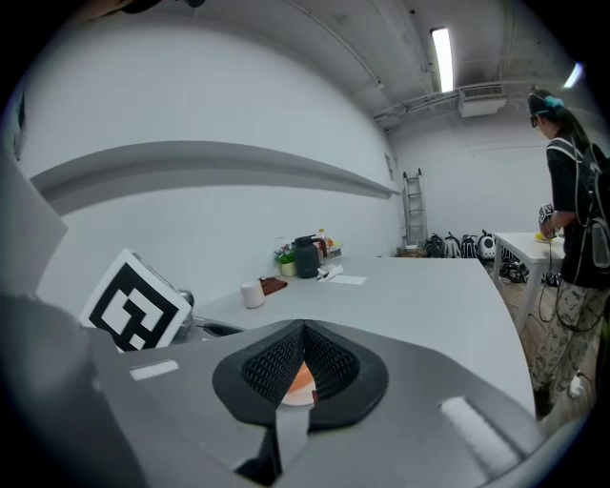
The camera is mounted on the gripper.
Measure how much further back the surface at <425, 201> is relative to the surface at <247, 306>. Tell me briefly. Around 186.5 cm deeper.
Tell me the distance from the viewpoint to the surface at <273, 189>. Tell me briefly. 86.7 cm from the camera.
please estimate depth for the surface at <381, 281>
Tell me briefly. I'd estimate 53.5 cm.
